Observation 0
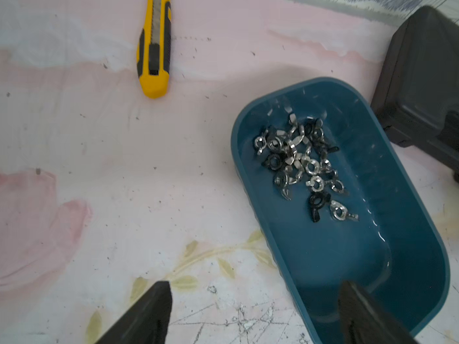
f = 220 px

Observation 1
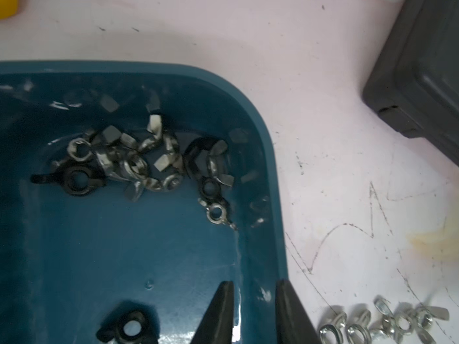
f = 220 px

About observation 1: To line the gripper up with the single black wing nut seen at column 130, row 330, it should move 9 centimeters left and 7 centimeters down.
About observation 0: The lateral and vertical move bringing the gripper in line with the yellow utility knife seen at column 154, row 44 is 12 centimeters left and 9 centimeters up.
